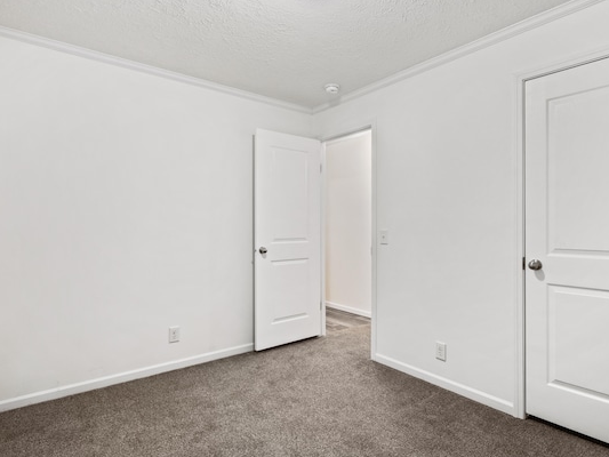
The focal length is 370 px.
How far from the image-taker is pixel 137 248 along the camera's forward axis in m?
2.92

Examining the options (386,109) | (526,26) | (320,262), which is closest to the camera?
(526,26)

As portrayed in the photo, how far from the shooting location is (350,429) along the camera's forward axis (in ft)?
7.00

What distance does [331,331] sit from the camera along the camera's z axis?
4.10 meters

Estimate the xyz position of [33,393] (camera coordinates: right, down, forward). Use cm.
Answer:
(-177, 108, 254)

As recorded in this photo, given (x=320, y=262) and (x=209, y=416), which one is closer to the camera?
(x=209, y=416)

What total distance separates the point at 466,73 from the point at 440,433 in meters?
2.28

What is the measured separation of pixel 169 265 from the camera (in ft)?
10.1

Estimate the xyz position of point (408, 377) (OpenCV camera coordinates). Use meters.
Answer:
(0.80, 1.15, 2.83)

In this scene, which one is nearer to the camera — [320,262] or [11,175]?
[11,175]

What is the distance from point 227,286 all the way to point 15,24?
2298mm

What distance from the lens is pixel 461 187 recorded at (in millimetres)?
2532

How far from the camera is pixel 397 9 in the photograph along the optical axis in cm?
210

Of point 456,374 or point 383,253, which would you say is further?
point 383,253

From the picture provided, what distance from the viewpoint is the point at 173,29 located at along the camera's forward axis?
237 centimetres

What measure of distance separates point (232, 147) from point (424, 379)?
2.51 meters

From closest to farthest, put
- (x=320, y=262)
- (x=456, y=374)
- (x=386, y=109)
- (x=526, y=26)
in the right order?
(x=526, y=26)
(x=456, y=374)
(x=386, y=109)
(x=320, y=262)

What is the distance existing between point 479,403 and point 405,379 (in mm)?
556

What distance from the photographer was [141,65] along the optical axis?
2.91 metres

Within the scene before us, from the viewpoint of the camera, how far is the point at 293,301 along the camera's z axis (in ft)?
12.0

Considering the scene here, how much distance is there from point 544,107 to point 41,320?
3413 millimetres

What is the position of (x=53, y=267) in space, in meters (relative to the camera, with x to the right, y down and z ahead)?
(-1.68, 0.27, 2.59)

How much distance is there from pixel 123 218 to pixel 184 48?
51.2 inches
